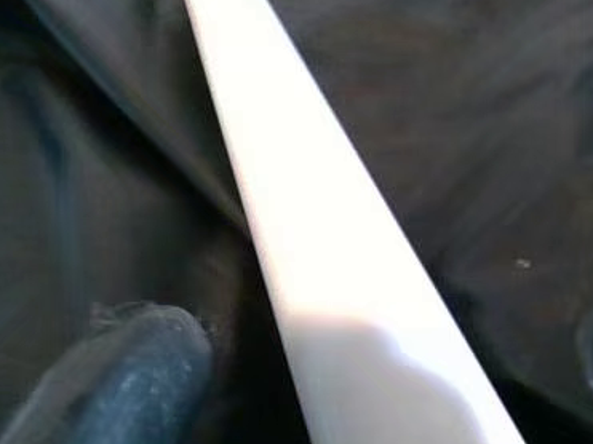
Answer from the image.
The distance from point [195, 339] to the loose white tapered leg at pixel [315, 278] is one inch.
The camera sees the loose white tapered leg at pixel [315, 278] at a depth of five inches.
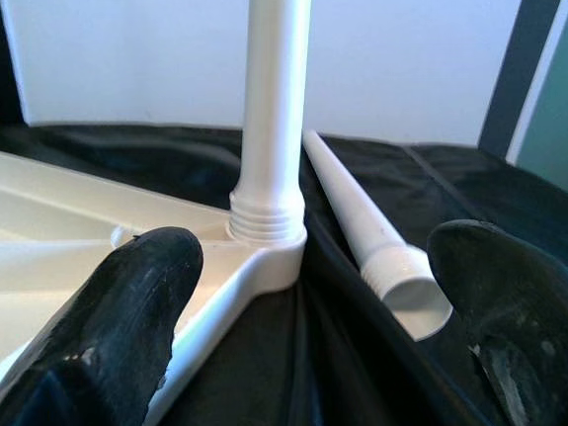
The distance from point [151, 8] to the corner leg at pixel [274, 98] is eighteen inches.
The camera sees point [493, 126] at a depth of twenty-seven inches.
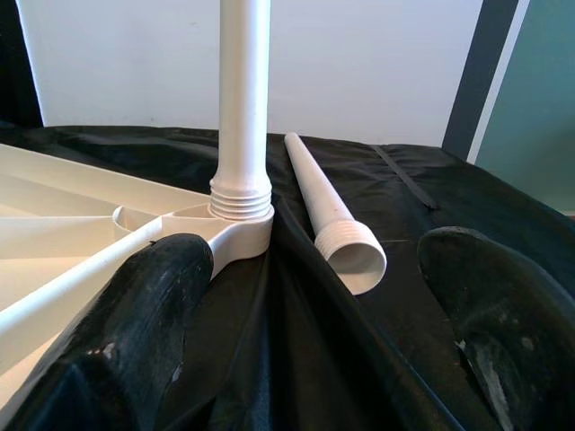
The distance from point [520, 48] to point [28, 299] is thirty-four inches.
The camera sees point [520, 48] at a depth of twenty-eight inches.
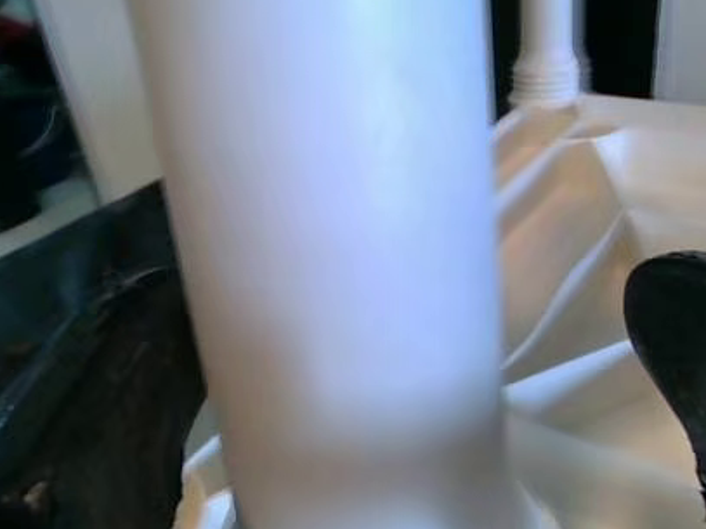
The distance from point [49, 500] to point [474, 16] is two inches.
The camera sees the leg at pixel [342, 196] at a depth of three inches.
